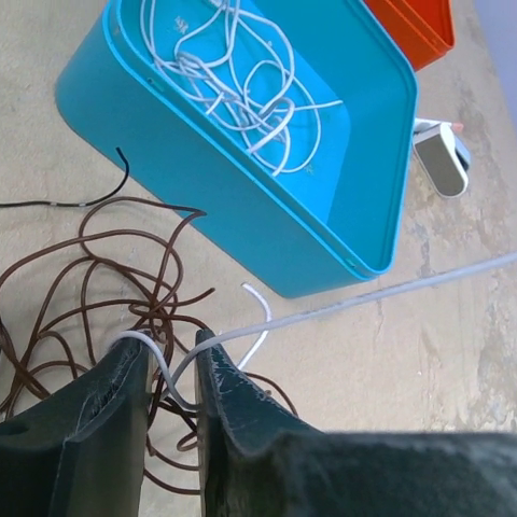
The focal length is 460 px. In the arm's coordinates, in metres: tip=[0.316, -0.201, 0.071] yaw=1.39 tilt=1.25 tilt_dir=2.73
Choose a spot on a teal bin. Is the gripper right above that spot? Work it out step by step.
Teal bin: pixel (304, 225)
Spot straight below the gripper: (92, 363)
Gap right in the picture: about 0.077 m
Gap up in the picture: about 0.064 m
Picture right, in the arm's axes = (cos(yaw), sin(yaw)) = (cos(1.39), sin(1.39)) = (0.180, 0.984)
Picture up, in the arm's axes = (-sin(yaw), cos(yaw)) = (-0.984, 0.180)
Move = gap right * picture right + gap up * picture up = 0.077 * (0.180, 0.984) + 0.064 * (-0.984, 0.180) = (-0.049, 0.087) m
Target = tip + move = (0.316, -0.201) + (-0.049, 0.087) = (0.267, -0.114) m
Distance to move = sqrt((-0.049)^2 + 0.087^2) = 0.100 m
Lined up (within 0.02 m)? 0.100 >= 0.02, so no
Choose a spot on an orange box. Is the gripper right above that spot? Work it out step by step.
Orange box: pixel (415, 21)
Spot straight below the gripper: (92, 363)
Gap right in the picture: about 0.212 m
Gap up in the picture: about 0.270 m
Picture right, in the arm's axes = (cos(yaw), sin(yaw)) = (cos(1.39), sin(1.39)) = (0.180, 0.984)
Picture up, in the arm's axes = (-sin(yaw), cos(yaw)) = (-0.984, 0.180)
Move = gap right * picture right + gap up * picture up = 0.212 * (0.180, 0.984) + 0.270 * (-0.984, 0.180) = (-0.228, 0.257) m
Target = tip + move = (0.316, -0.201) + (-0.228, 0.257) = (0.088, 0.056) m
Distance to move = sqrt((-0.228)^2 + 0.257^2) = 0.344 m
Lined up (within 0.02 m)? 0.344 >= 0.02, so no
